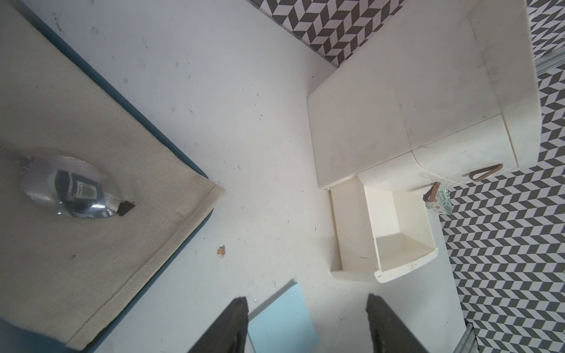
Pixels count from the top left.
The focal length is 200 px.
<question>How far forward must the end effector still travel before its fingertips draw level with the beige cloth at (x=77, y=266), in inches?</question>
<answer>The beige cloth at (x=77, y=266): 1.7 in.</answer>
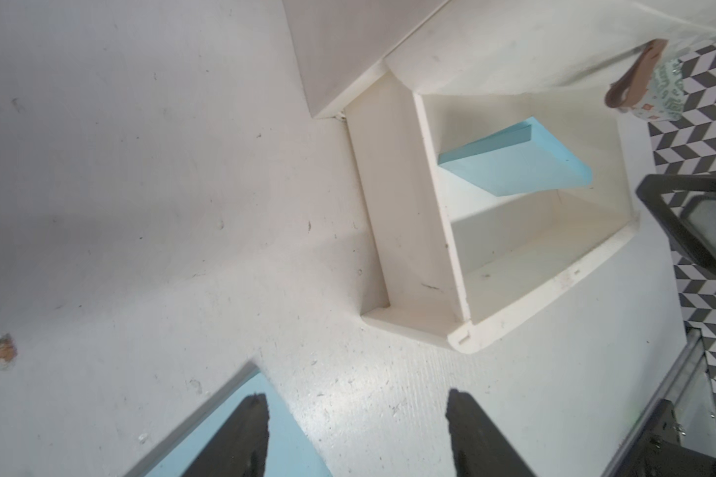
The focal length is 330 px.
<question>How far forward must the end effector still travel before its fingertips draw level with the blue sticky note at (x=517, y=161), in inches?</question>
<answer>The blue sticky note at (x=517, y=161): 6.0 in.</answer>
